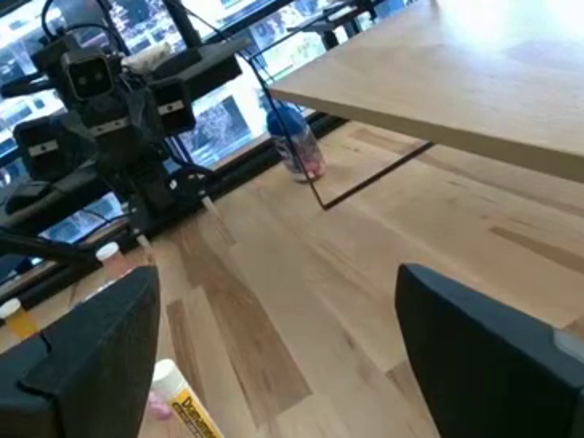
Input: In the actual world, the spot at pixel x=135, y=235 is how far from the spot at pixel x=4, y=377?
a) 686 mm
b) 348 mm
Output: a
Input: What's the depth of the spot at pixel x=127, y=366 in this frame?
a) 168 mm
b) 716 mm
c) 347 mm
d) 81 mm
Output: d
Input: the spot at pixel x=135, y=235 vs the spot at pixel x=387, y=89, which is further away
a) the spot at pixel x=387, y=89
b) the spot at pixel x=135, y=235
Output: b
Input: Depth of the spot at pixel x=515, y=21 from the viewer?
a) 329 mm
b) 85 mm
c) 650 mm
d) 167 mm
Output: a
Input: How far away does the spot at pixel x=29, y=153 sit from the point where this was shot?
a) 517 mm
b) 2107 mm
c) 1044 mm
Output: a
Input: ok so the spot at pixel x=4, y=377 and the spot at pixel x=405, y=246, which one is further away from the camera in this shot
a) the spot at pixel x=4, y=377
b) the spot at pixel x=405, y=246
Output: b
